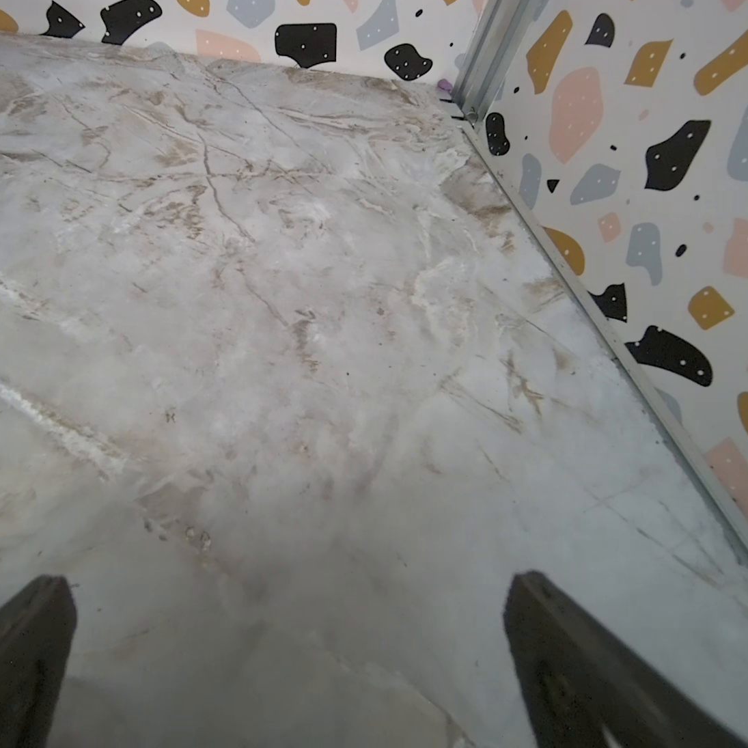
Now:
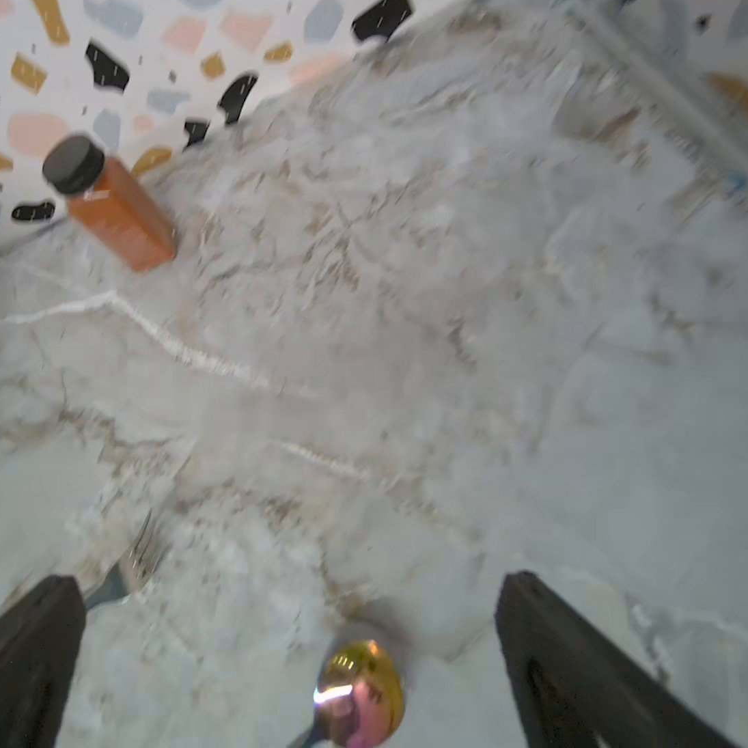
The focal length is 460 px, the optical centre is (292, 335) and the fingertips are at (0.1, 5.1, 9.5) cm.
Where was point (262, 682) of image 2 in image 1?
out of view
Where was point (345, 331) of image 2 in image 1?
[163, 276]
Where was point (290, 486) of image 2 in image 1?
out of view
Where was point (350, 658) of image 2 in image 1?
out of view
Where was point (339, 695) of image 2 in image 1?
out of view
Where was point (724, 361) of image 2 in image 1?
[569, 442]
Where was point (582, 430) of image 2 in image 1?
[425, 478]
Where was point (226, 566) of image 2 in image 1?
out of view
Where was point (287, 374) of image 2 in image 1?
[53, 296]
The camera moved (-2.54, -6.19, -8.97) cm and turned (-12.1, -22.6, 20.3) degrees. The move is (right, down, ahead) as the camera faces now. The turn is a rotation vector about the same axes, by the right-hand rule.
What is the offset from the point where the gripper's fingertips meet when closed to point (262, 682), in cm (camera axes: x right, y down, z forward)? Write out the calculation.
Same point in image 1: out of view, so can't triangulate
Estimated depth ≈ 24.3 cm
Right of the camera ≈ -1.6 cm
Down from the camera ≈ 17.1 cm
From the fingertips = (right, down, depth) - fingertips = (-1.6, 17.1, 24.3) - (0.1, 5.1, 9.5) = (-1.7, 12.0, 14.8) cm
Would closing now pinch that exact spot? no
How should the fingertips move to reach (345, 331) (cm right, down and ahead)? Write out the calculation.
Same point in image 1: (163, 276)
Lens distortion: small
Corrected for the turn = (163, 276) rotated by (12.1, 22.6, -20.3) degrees = (313, 196)
Shift in y = 196 - 331 = -135 px
Pixels from centre = 196 - 335 = -139 px
Depth = (focal length · move down - pixels from centre · move ahead) / shift = (460 · (-6.19) - (-139) · (-8.97)) / (-135) = (-2847.4 - 1246.83) / (-135) = -4094.23 / (-135) = 30.3 cm
Right of the camera = (x - centre x) · depth / focal length = (345 - 292) · 30.3 / 460 = 3.5 cm
Down from the camera = (y - centre y) · depth / focal length = (331 - 335) · 30.3 / 460 = -0.3 cm
From the fingertips = (right, down, depth) - fingertips = (3.5, -0.3, 30.3) - (0.1, 5.1, 9.5) = (3.4, -5.4, 20.8) cm
Would closing now pinch that exact spot? no
